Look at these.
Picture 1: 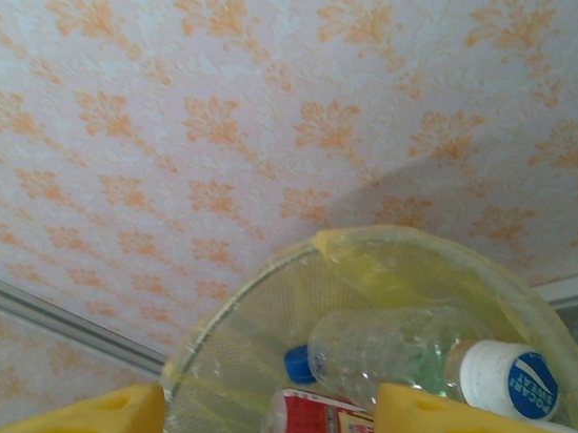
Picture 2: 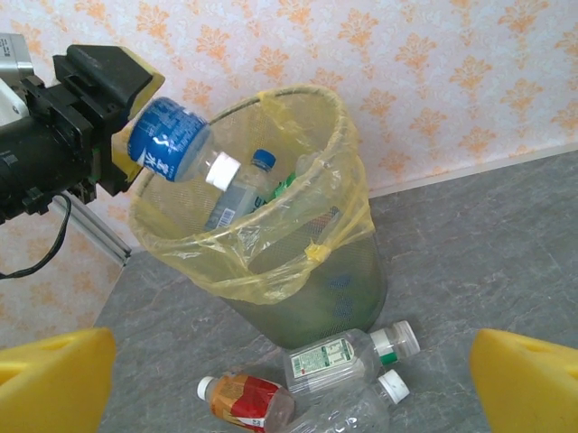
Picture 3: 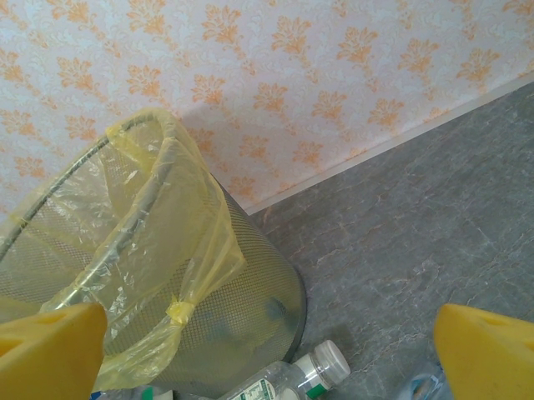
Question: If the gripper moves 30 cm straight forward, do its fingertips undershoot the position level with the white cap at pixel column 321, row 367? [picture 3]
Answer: No.

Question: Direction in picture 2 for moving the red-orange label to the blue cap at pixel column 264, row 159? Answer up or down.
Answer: Up.

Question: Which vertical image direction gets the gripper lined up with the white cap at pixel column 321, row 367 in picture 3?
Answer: Down.

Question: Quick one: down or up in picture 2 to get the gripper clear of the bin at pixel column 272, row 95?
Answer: Down.

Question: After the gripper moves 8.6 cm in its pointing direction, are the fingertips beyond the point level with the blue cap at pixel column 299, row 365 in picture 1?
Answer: No.

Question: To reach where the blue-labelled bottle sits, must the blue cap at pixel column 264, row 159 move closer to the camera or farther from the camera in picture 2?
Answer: Closer.

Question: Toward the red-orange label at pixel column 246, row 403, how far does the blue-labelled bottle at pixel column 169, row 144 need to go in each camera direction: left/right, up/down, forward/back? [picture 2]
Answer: 4.4 cm to the right, then 28.3 cm down, then 13.5 cm forward.

